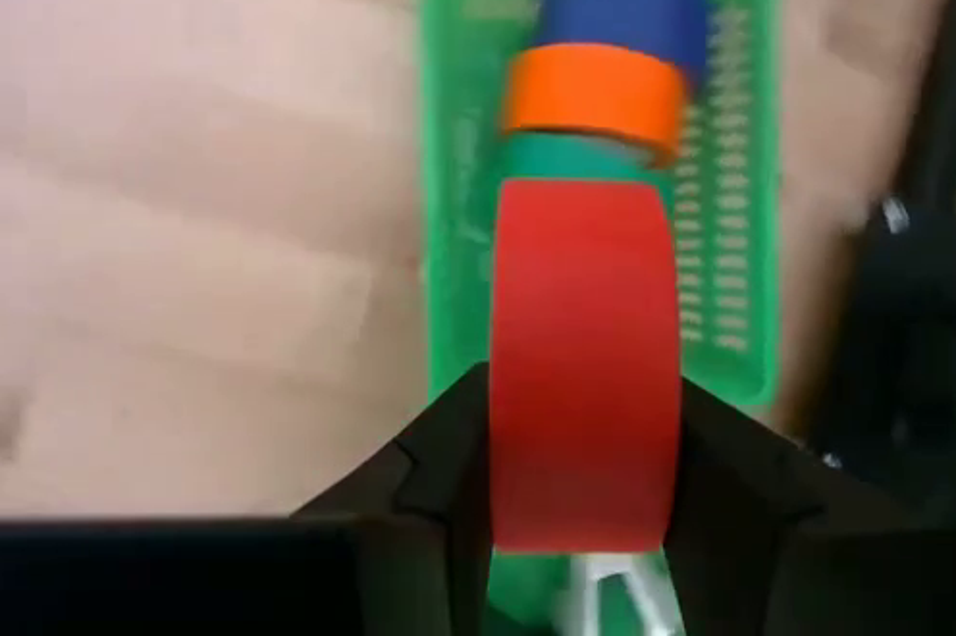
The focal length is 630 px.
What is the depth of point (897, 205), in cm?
24.9
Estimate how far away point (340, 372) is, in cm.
22.9
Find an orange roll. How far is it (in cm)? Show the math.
Pixel: (586, 87)
Opposite edges: (509, 77), (682, 116)
Size in the image = √((682 − 509)² + (116 − 77)²) = 177 px
True size ≈ 5.5 cm
Distance from the camera = focal length × true size ÷ size in the image = 630 × 5.5 ÷ 177 = 19.6 cm
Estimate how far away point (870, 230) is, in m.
0.251
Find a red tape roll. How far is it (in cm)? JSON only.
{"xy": [586, 384], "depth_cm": 8.0}
